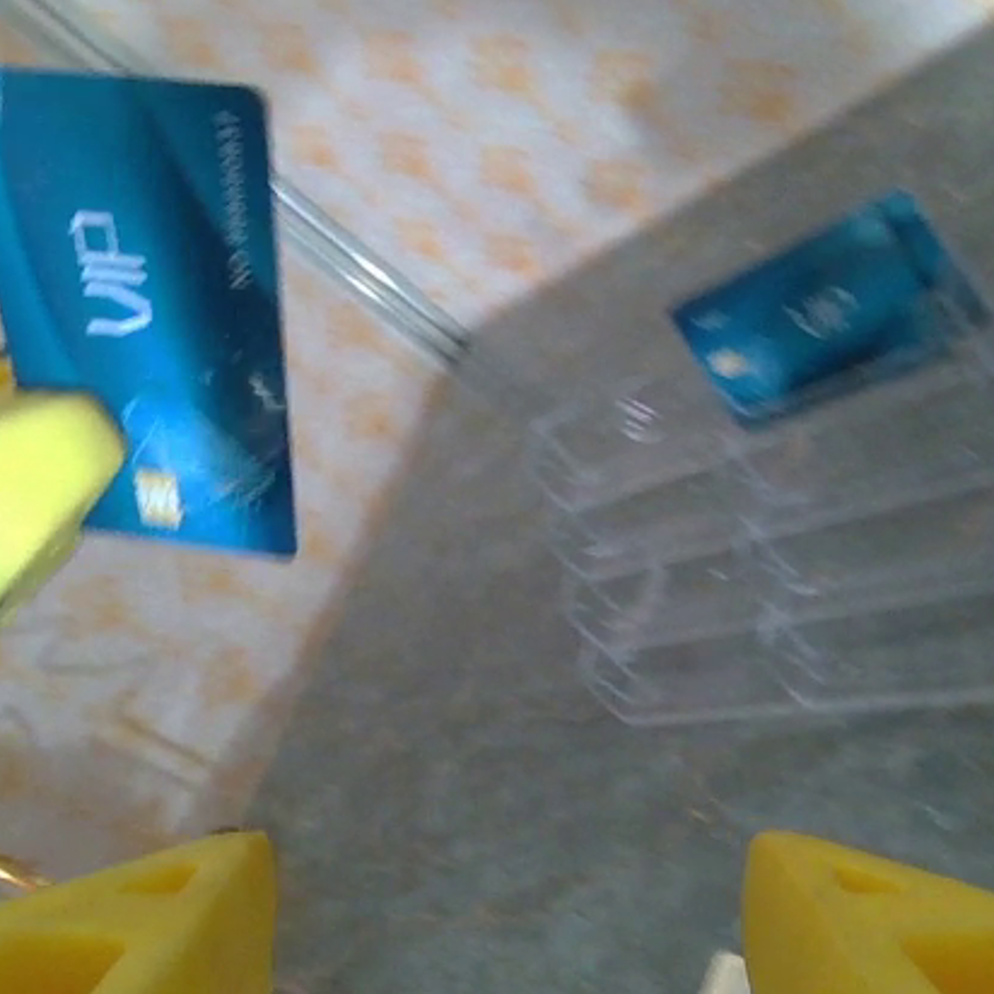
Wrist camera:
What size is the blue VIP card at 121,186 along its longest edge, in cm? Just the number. 8.2
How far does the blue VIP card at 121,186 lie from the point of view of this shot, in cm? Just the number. 15.1
